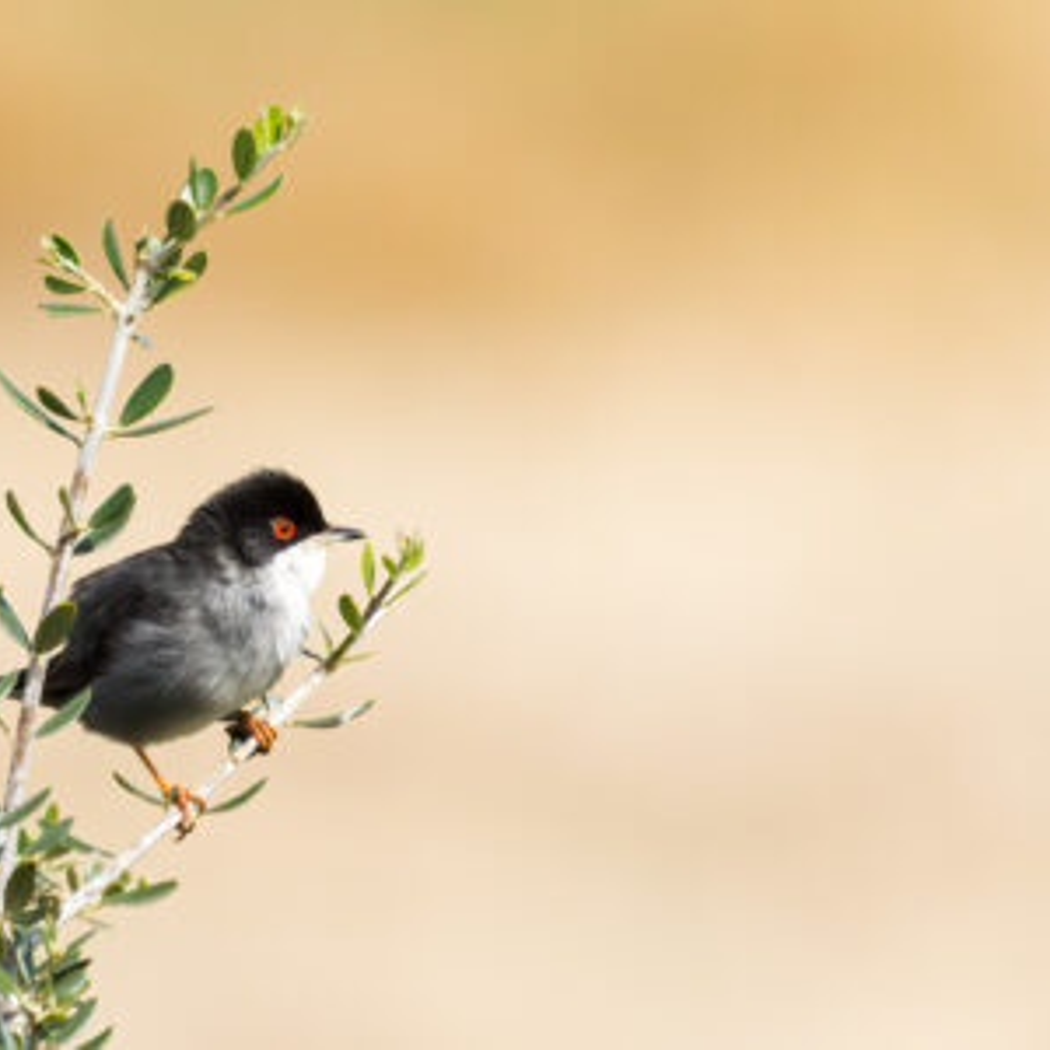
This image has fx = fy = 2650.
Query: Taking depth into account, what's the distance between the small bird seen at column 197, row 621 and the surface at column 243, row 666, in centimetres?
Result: Approximately 1.5 cm.
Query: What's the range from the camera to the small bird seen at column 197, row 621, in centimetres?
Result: Approximately 55.2 cm.
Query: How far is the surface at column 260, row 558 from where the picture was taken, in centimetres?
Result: Approximately 56.2 cm.
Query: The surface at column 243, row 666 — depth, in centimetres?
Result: Approximately 54.5 cm.
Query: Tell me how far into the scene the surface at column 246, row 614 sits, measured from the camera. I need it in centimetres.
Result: Approximately 55.4 cm.
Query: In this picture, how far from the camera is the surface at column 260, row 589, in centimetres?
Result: Approximately 55.9 cm.
